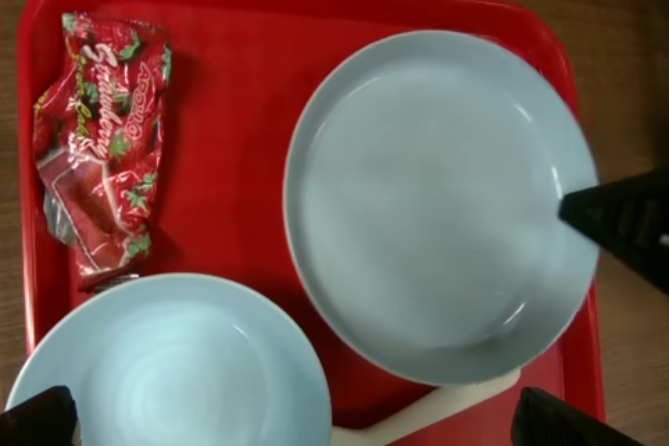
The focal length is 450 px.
Which horizontal and vertical shift centers the end effector on the red candy wrapper?
The end effector points straight at the red candy wrapper after shifting 9 centimeters to the left and 3 centimeters up.
how far forward must the claw go to be level with the red candy wrapper
The forward distance from the fingertips along the approach axis to the red candy wrapper is 13 centimeters.
